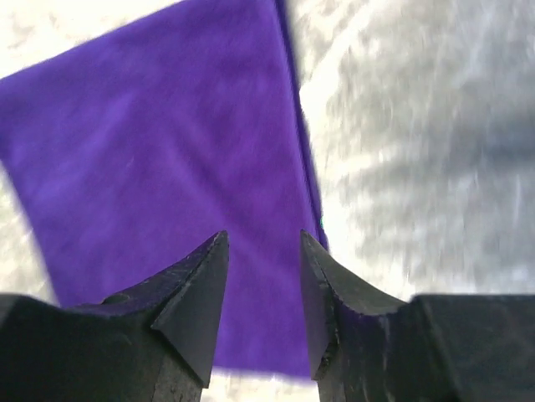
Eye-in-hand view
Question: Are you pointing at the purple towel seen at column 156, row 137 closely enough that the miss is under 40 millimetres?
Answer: No.

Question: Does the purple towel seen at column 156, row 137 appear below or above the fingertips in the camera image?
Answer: The purple towel seen at column 156, row 137 appears above the fingertips in the camera image.

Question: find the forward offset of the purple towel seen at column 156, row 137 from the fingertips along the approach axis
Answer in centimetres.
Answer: Along the gripper's pointing direction, the purple towel seen at column 156, row 137 lies ahead of the fingertips by 11.0 centimetres.

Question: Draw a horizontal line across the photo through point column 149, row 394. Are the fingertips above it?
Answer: Yes.

